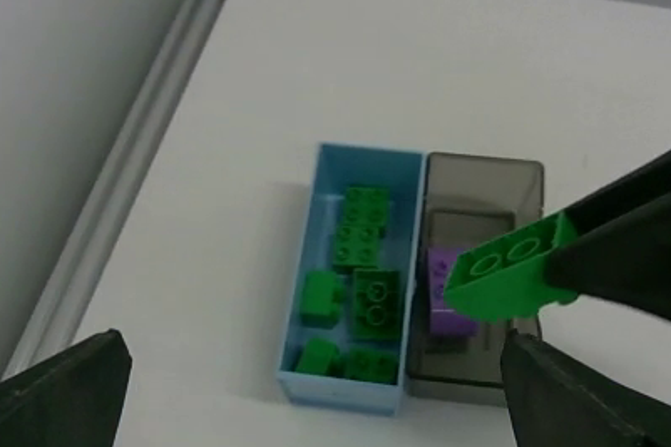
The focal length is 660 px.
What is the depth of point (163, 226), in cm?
50.9
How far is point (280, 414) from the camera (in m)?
0.445
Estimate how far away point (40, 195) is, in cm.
56.4
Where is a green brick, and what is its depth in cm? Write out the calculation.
Location: (375, 307)
Endpoints: (376, 270), (376, 339)
Apparent size = 339 − 270 = 69 px
True size ≈ 4.7 cm
Distance = focal length × true size ÷ apparent size = 660 × 4.7 ÷ 69 = 45.0 cm
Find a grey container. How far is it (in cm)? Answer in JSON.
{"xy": [479, 198], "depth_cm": 48.9}
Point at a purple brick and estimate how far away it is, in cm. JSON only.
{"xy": [445, 323], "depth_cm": 43.3}
